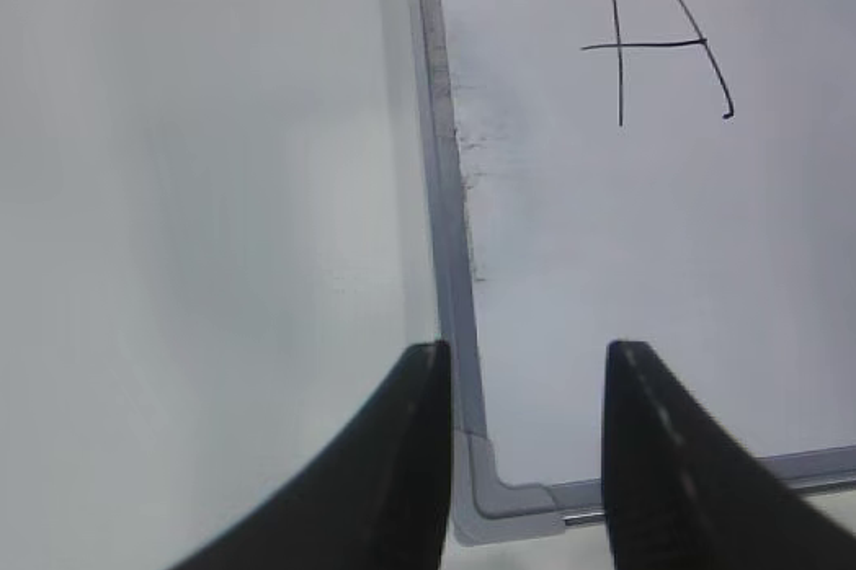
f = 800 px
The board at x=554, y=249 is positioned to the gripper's right.
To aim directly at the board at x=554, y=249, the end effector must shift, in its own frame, down.
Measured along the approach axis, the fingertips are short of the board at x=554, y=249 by 24.7 centimeters.
